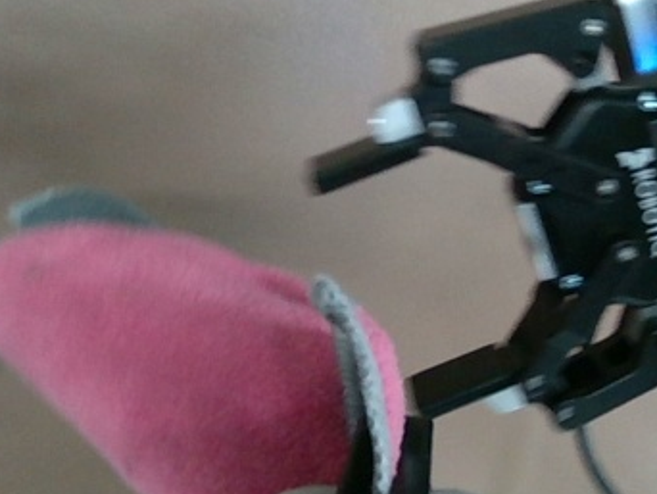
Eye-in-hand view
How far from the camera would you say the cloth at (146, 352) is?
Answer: 19.9 centimeters
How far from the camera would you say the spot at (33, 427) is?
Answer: 52.5 centimeters
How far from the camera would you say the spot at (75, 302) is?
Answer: 21.2 centimeters
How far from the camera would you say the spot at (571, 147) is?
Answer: 22.6 centimeters
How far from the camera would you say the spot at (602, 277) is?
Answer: 23.6 centimeters
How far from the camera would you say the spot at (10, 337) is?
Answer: 21.9 centimeters
